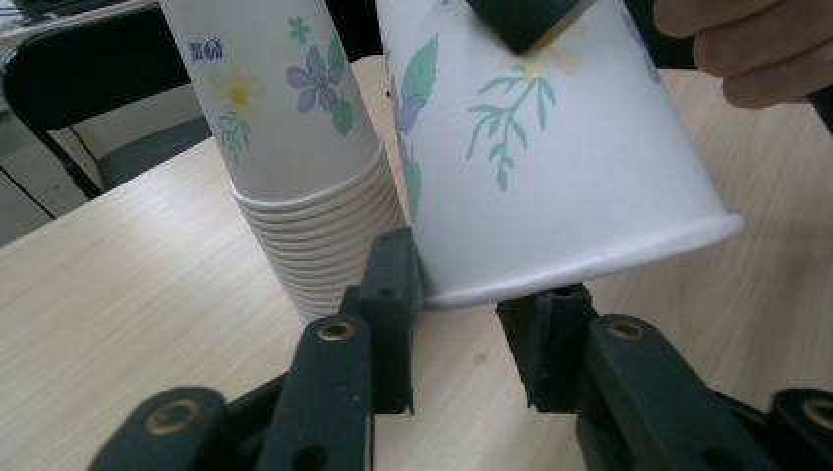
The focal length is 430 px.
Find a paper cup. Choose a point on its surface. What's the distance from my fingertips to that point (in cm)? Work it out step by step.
Where the fingertips would meet: pixel (453, 264), depth ≈ 11.4 cm
Paper cup: pixel (562, 193), depth ≈ 7.3 cm
Ahead = object depth − fingertip depth = 7.3 − 11.4 = -4.1 cm
Right of the fingertips ≈ 1.5 cm
Down from the fingertips ≈ -1.5 cm
Distance = √(ahead² + right² + down²) = √((-4.1)² + 1.5² + (-1.5)²) = 4.6 cm
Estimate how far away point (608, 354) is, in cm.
6.6
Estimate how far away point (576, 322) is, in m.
0.08
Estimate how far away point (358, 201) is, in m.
0.18
